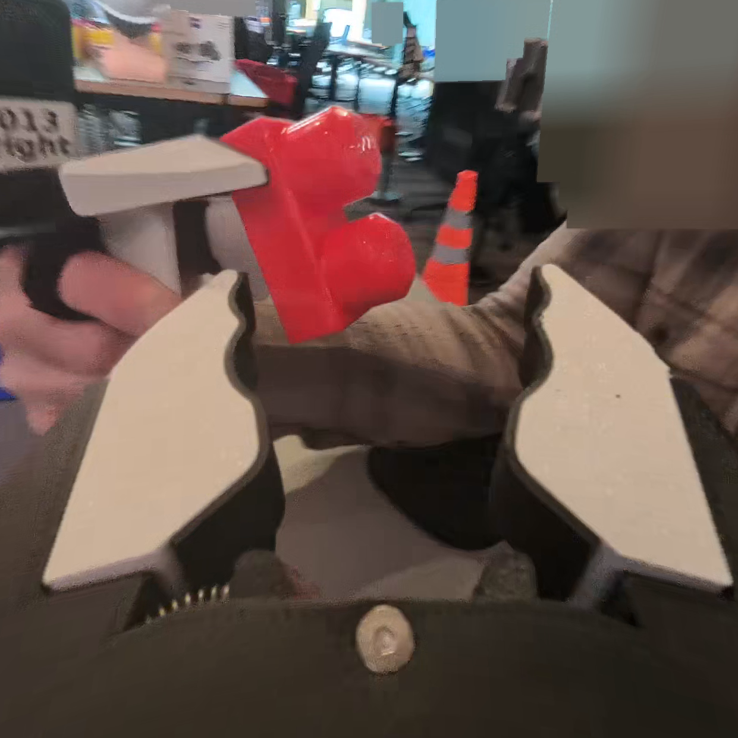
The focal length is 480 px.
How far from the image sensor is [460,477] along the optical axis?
1.240 feet

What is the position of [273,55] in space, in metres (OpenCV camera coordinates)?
(-0.601, -1.988, 2.791)

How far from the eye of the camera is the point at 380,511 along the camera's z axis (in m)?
0.37

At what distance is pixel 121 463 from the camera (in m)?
0.08

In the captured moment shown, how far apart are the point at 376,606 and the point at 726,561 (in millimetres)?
44

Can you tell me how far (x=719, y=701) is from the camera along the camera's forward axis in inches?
1.91

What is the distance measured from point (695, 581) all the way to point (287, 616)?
0.05m

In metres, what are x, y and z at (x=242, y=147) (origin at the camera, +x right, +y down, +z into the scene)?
(-0.035, -0.062, 0.126)

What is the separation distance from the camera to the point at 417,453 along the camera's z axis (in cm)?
39.0

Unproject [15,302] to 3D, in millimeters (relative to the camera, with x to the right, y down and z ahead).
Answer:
(-132, -27, 182)

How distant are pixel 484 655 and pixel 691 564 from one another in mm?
30

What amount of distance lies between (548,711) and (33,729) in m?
0.05

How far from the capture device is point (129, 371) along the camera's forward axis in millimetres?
91

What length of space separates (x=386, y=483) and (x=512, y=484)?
31.1cm

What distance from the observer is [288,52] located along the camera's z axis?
297.8cm

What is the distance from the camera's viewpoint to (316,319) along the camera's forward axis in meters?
0.14

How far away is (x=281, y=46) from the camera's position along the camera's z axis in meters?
2.61
